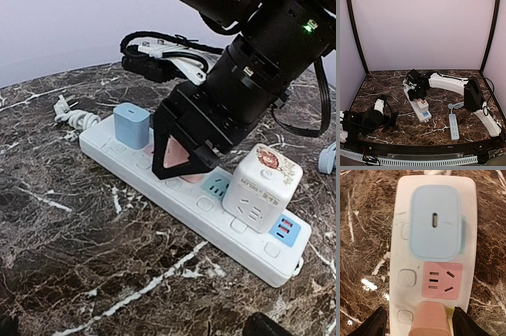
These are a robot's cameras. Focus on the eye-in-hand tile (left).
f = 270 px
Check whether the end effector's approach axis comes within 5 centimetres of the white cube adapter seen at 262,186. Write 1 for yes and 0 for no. 0
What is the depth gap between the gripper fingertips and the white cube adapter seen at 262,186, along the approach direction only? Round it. 13 centimetres.
